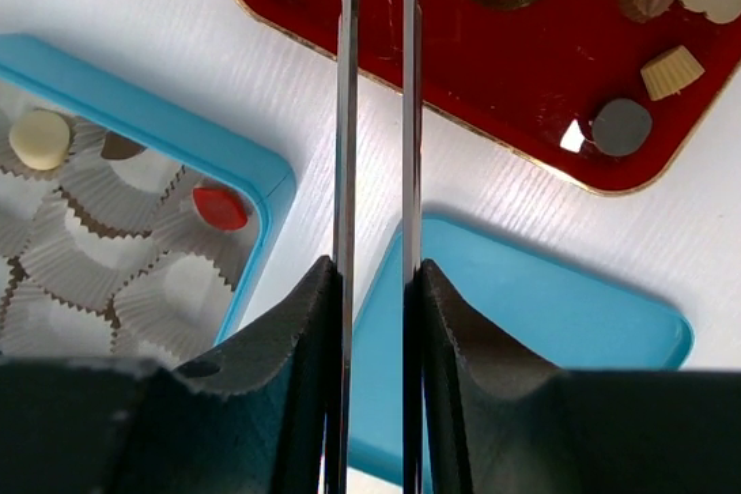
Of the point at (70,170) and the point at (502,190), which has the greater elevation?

The point at (70,170).

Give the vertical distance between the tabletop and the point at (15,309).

0.025 meters.

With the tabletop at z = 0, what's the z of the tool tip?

0.146 meters.

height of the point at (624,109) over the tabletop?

0.016 meters.

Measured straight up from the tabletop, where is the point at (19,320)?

0.022 meters.

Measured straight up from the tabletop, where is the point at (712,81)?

0.016 meters.

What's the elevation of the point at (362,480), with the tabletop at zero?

0.000 meters.

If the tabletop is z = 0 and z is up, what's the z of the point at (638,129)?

0.017 meters.

